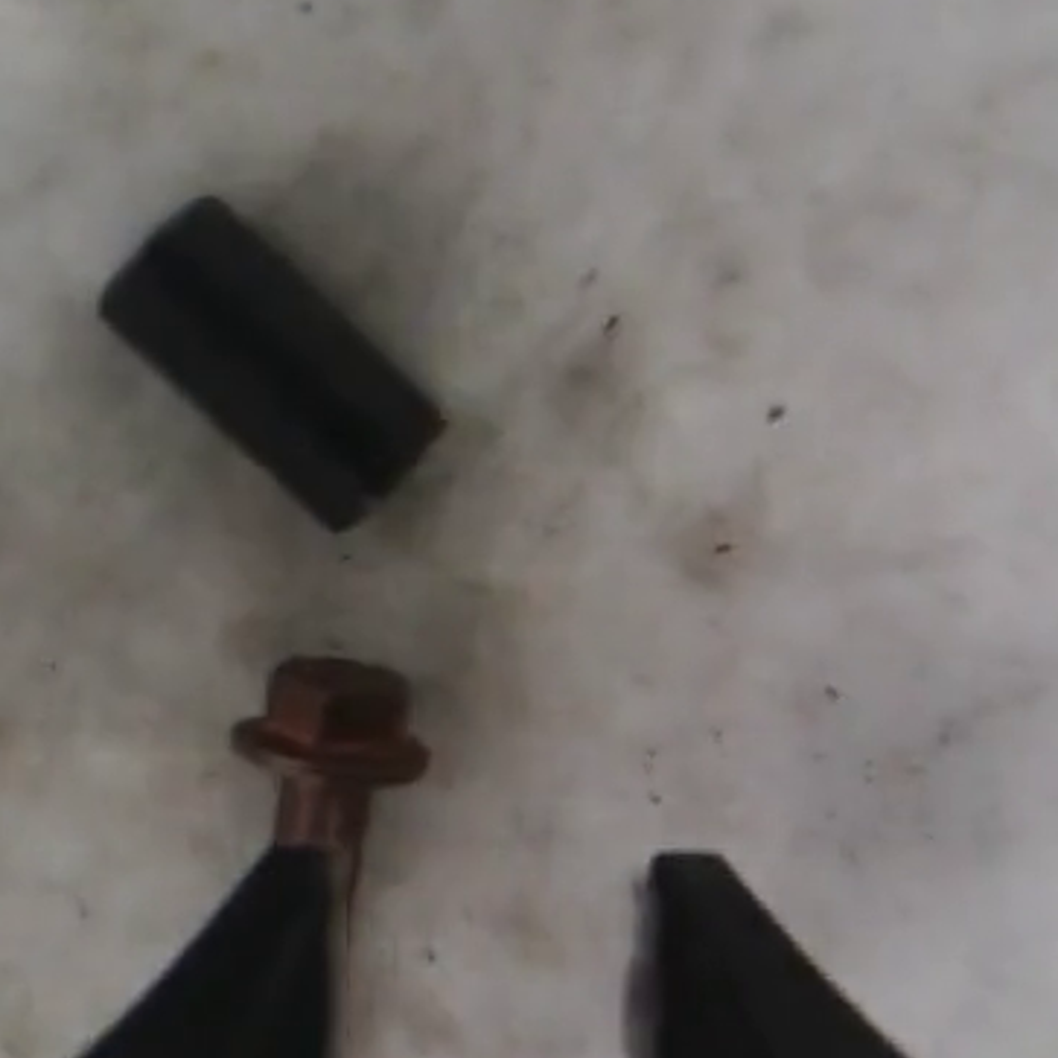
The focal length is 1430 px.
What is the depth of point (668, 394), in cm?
16.3
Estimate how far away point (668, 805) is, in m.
0.165
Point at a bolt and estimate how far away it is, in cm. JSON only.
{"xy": [330, 735], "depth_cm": 14.5}
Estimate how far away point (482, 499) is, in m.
0.160
